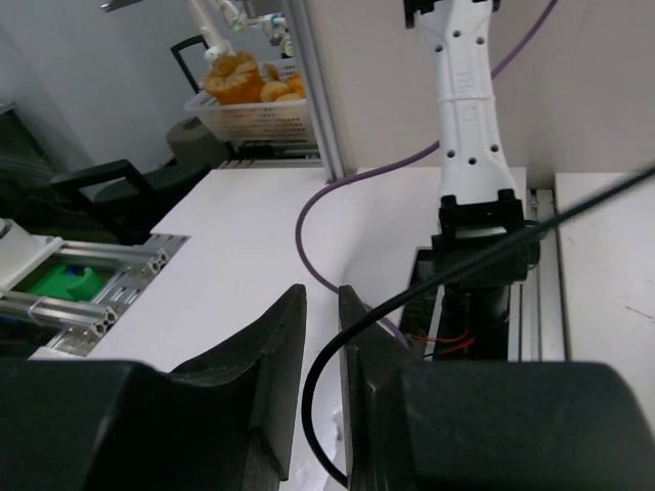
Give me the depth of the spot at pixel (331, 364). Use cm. 43
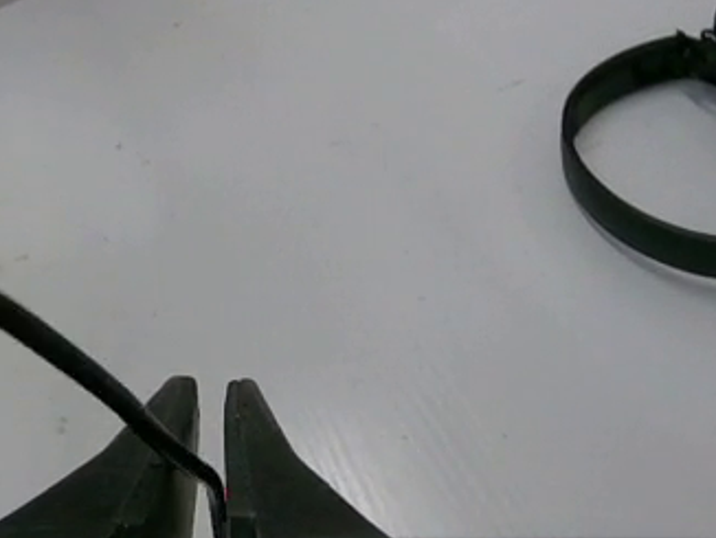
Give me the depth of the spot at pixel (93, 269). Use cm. 45
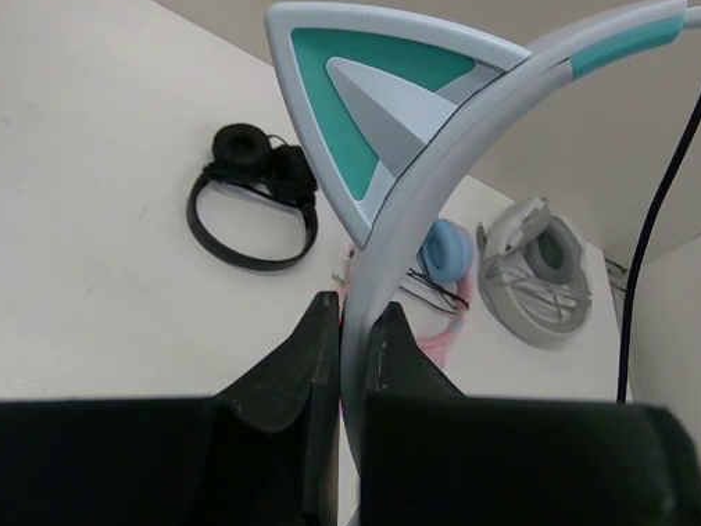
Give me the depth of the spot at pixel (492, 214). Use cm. 90
